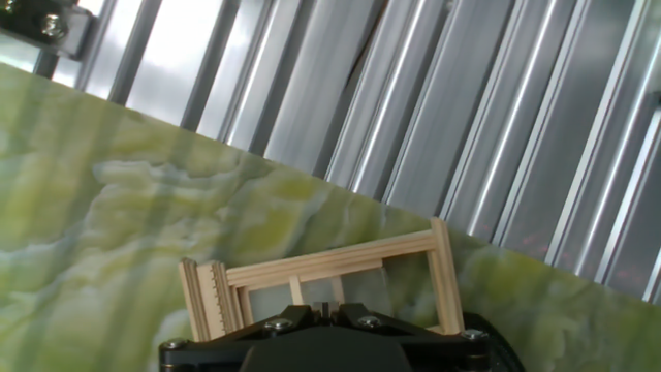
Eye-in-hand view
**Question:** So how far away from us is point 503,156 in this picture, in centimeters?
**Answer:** 29.6 cm

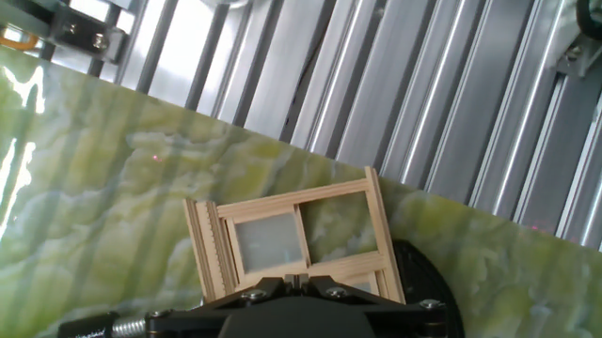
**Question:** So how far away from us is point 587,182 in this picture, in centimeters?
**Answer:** 35.4 cm

